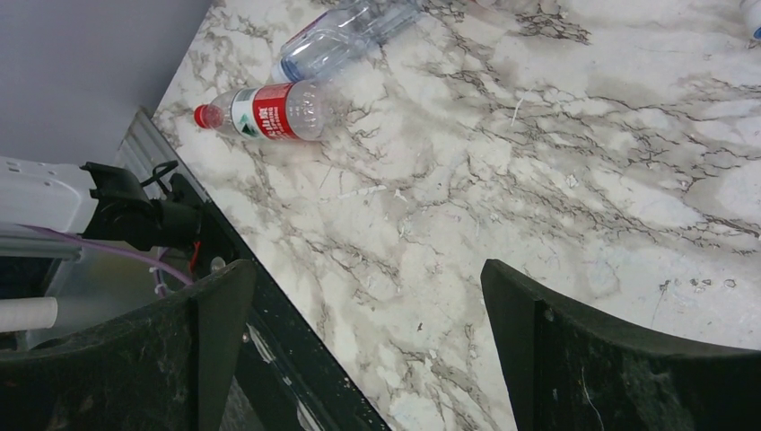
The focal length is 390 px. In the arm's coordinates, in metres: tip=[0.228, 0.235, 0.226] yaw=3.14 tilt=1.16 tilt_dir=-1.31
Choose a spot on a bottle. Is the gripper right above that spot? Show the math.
Bottle: at (284, 111)
Where the gripper would land: (504, 282)
Error right in the image ≈ -0.197 m
Error up in the image ≈ 0.181 m
Image right, in the arm's axes = (cos(yaw), sin(yaw)) = (cos(3.14), sin(3.14)) = (-1.000, 0.002)
Image up, in the arm's axes = (-sin(yaw), cos(yaw)) = (-0.002, -1.000)
Move = error right * image right + error up * image up = -0.197 * (-1.000, 0.002) + 0.181 * (-0.002, -1.000) = (0.197, -0.181) m
Target = tip + move = (0.228, 0.235) + (0.197, -0.181) = (0.425, 0.054) m
Length of the move = sqrt(0.197^2 + (-0.181)^2) = 0.268 m
Lined up (within 0.02 m)? 0.268 >= 0.02, so no
